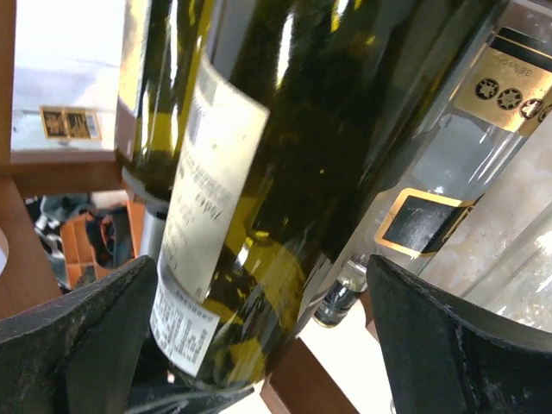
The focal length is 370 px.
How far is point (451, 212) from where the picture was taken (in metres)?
0.218

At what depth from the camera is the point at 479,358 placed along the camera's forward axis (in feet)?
0.231

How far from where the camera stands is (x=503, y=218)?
0.244 metres

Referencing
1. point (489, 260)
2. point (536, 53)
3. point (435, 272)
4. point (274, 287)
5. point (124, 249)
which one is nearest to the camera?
point (274, 287)

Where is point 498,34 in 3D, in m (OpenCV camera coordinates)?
(0.106, -0.082, 0.177)

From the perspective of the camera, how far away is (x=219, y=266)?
12.7 centimetres

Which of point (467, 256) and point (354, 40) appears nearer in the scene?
point (354, 40)

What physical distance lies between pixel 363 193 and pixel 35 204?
77.1cm

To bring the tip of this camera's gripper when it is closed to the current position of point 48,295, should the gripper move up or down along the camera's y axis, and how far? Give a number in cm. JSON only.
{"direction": "down", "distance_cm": 2.4}

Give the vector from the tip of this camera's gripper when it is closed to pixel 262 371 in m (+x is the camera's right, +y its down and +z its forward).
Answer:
(0.000, 0.052, 0.016)

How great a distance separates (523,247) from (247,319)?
195mm

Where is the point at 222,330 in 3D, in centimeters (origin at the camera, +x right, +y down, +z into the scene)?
(-2.0, 4.7, 14.1)

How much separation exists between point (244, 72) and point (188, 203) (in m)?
0.048

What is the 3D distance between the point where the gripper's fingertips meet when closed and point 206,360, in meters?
0.047

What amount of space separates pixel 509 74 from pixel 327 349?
278 mm

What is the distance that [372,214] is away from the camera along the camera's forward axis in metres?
0.127

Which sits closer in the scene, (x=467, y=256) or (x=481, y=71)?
(x=481, y=71)

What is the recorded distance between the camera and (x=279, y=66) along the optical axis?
0.093 m

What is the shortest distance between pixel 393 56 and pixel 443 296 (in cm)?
6.4

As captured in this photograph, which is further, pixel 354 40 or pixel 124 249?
pixel 124 249

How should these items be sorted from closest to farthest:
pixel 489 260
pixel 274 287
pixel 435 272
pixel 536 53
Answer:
pixel 274 287 → pixel 536 53 → pixel 489 260 → pixel 435 272

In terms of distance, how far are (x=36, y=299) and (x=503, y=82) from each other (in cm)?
25.8

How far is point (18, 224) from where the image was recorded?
21.5 cm

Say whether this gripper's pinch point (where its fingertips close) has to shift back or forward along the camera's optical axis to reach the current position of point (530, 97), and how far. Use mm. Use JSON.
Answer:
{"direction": "forward", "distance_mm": 31}

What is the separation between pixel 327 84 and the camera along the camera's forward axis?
9.3cm

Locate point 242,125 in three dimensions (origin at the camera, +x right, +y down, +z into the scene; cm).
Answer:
(-0.9, -2.2, 10.2)

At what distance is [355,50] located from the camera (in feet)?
0.290
